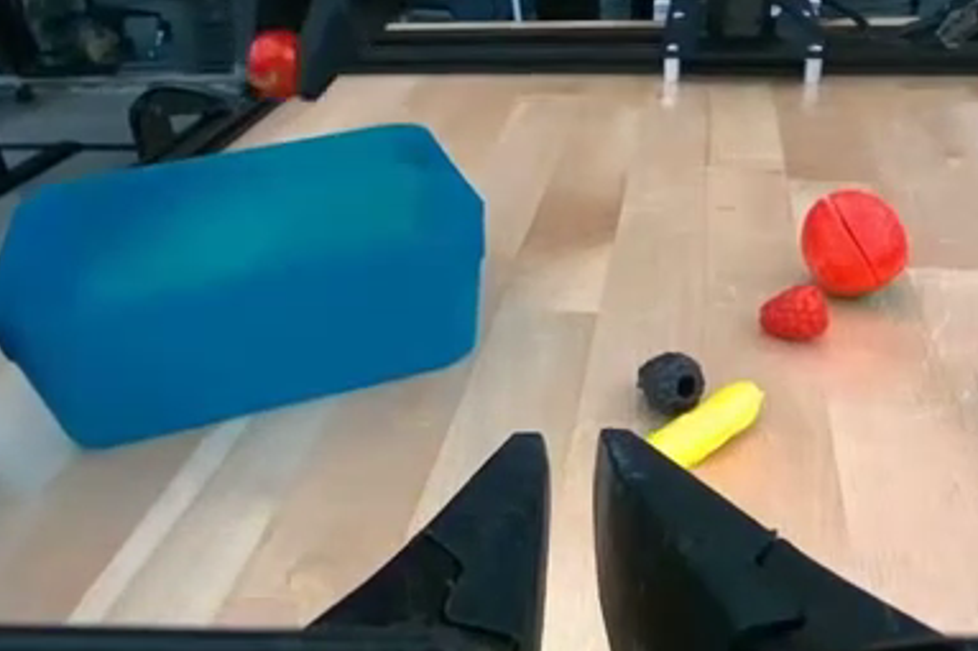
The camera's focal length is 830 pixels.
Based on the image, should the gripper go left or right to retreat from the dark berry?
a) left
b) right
a
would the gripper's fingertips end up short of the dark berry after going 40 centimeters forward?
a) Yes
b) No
b
